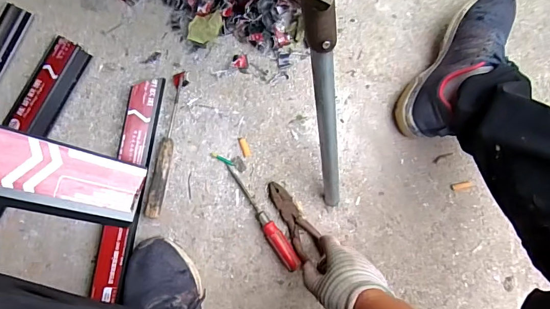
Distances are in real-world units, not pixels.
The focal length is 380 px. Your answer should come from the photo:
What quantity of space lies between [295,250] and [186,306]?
0.610 feet

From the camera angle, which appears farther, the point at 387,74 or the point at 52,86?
the point at 387,74

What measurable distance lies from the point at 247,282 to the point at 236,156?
0.208 meters

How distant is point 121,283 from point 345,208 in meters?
0.374

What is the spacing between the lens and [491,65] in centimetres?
57.0

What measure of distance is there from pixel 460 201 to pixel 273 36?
44.0cm

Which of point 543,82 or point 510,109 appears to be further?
point 543,82

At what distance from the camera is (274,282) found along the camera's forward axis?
0.636 meters

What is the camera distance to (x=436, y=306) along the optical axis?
0.655 m

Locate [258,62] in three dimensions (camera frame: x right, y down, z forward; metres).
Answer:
(-0.028, -0.158, 0.657)

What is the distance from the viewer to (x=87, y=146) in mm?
617

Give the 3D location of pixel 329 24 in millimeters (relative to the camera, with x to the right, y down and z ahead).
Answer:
(53, -127, 373)

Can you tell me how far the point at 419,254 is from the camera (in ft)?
2.164

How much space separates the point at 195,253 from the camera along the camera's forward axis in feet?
2.048

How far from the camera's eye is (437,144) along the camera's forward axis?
2.218 ft

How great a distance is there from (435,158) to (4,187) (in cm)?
62.2

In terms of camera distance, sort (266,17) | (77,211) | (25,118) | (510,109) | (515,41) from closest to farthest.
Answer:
(77,211), (510,109), (25,118), (266,17), (515,41)

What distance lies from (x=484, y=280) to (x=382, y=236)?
20.2cm

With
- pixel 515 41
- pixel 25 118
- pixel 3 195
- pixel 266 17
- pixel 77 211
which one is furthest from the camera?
pixel 515 41

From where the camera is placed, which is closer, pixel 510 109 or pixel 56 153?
pixel 56 153

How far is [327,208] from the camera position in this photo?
2.127 ft

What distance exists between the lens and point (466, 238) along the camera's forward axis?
67.0 cm

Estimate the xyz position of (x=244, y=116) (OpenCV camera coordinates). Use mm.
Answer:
(-52, -64, 648)
